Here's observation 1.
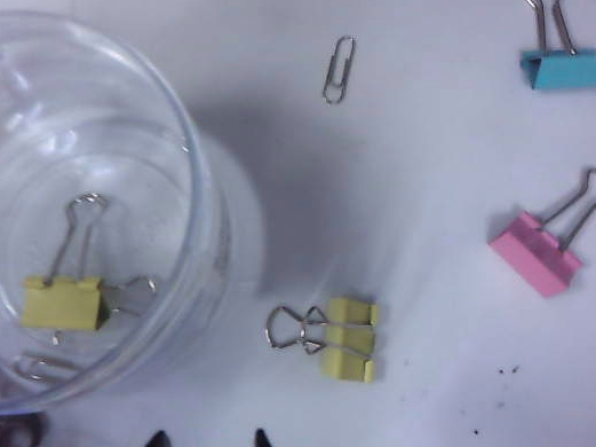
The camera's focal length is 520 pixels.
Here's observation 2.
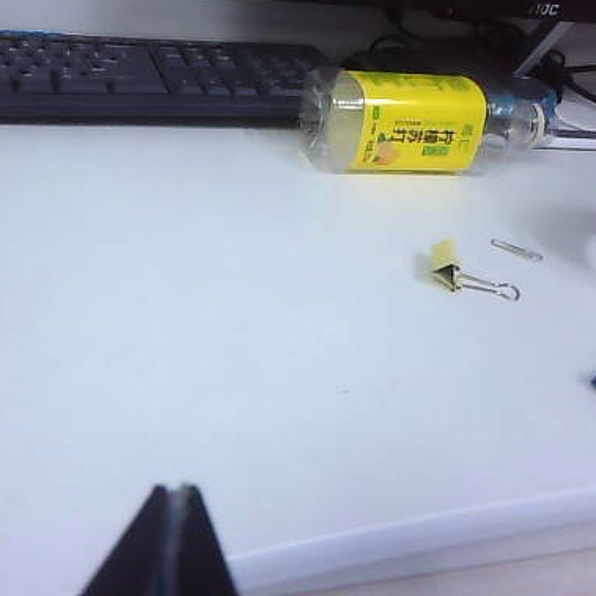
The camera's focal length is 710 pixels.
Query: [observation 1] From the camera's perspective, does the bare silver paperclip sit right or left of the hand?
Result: right
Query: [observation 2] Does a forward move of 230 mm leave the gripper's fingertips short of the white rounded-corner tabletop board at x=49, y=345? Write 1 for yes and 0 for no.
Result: 0
